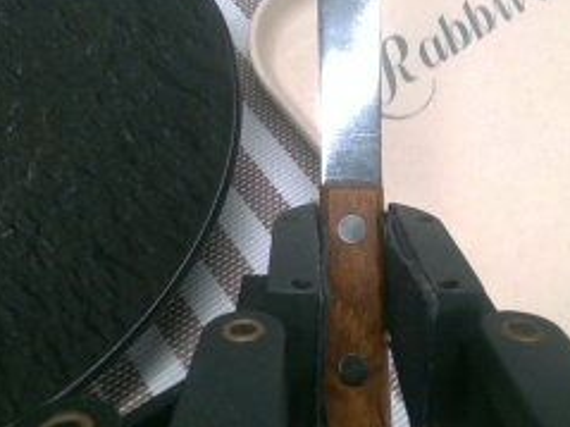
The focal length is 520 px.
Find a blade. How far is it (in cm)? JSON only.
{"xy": [358, 89], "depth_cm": 10.3}
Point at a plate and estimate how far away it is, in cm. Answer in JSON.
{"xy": [17, 75], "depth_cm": 17.5}
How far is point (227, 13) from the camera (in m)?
0.20
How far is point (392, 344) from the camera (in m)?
0.09
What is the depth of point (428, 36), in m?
0.20
